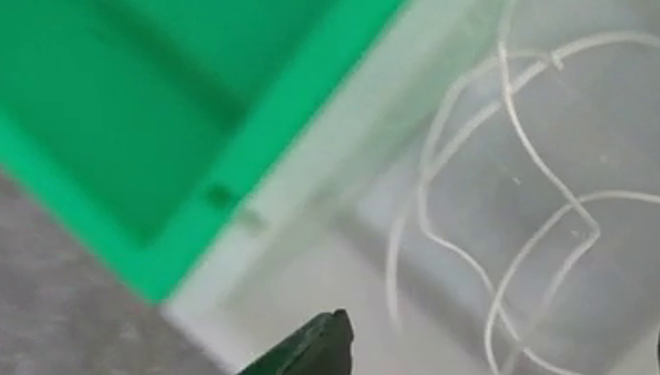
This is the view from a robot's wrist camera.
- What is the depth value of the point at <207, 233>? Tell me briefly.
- Relative to the camera, the point at <207, 233> sits at a depth of 8.1 inches.
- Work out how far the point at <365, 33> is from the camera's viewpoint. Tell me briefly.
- The depth of the point at <365, 33> is 7.1 inches.
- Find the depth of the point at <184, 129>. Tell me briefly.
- Relative to the camera, the point at <184, 129> sits at a depth of 10.6 inches.
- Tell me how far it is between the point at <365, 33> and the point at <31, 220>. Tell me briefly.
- Between the point at <365, 33> and the point at <31, 220>, the distance is 7.6 inches.
